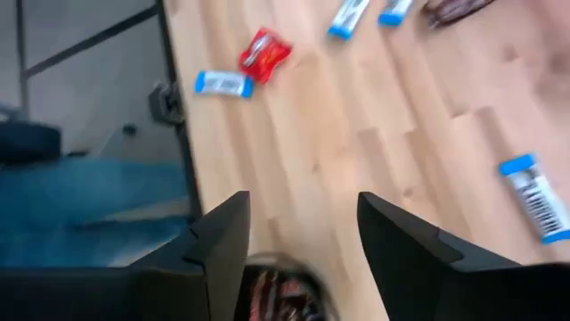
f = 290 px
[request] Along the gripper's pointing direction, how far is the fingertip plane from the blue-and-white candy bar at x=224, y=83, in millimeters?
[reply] Approx. 359 mm
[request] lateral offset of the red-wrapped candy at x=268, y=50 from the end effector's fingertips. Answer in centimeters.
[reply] Left 3.3 cm
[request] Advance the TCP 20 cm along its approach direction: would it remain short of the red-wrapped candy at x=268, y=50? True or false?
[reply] True
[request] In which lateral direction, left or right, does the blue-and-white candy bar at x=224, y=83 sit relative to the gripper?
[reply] Left
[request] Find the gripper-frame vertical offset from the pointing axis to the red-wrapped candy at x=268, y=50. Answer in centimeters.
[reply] Up 5.5 cm
